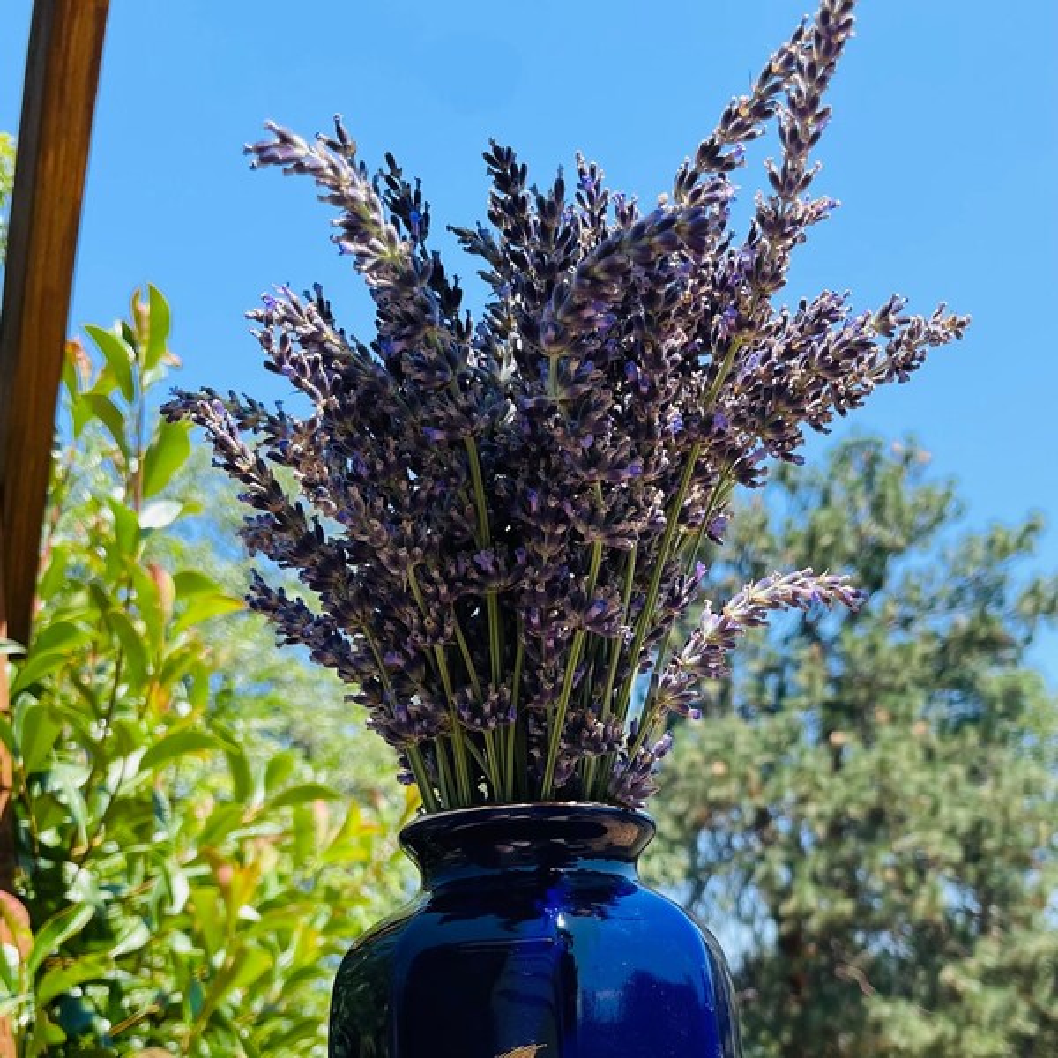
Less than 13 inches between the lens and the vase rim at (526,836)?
No.

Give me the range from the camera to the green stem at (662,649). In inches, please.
In this image, the depth of the green stem at (662,649) is roughly 20.2 inches.

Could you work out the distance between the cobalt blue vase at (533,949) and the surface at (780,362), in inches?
As the crow flies, the cobalt blue vase at (533,949) to the surface at (780,362) is 6.3 inches.

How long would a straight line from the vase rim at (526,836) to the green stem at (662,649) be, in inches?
Straight-line distance, the vase rim at (526,836) to the green stem at (662,649): 2.5 inches.

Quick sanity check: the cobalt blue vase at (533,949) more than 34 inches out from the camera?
No.

